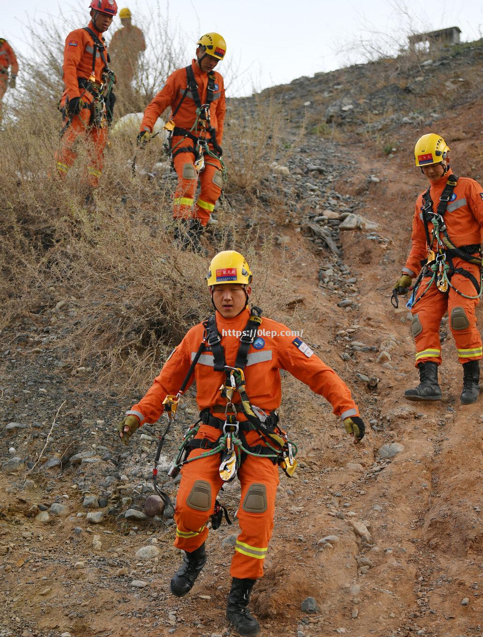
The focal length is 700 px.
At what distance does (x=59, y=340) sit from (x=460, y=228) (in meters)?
3.74

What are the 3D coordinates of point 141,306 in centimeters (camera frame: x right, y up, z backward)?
(-89, 10, -625)

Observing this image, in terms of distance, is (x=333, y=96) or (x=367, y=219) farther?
(x=333, y=96)

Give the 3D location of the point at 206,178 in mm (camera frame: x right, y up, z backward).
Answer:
(-360, 1453, -7330)

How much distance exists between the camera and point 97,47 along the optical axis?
8.02 metres

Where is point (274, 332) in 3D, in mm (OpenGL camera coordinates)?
(197, -83, -4089)

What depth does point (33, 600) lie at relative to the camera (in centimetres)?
416

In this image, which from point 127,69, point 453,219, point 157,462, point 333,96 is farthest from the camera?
point 333,96

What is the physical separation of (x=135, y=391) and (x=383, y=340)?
2.54m

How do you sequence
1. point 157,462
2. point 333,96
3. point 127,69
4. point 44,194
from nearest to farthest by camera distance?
point 157,462 < point 44,194 < point 127,69 < point 333,96

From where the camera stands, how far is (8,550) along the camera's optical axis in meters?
4.58

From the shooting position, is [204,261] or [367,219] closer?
[204,261]

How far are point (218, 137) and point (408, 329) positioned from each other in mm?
2861

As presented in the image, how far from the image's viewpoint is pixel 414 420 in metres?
5.74

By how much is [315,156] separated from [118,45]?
3.45 m

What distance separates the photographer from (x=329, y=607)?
3.93 metres

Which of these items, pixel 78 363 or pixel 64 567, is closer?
pixel 64 567

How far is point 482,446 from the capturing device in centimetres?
521

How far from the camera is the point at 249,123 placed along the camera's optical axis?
10711mm

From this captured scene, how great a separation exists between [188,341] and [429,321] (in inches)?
105

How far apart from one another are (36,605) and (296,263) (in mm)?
5027

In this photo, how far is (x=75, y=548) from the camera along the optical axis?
4676 mm

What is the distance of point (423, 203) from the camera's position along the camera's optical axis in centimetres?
627
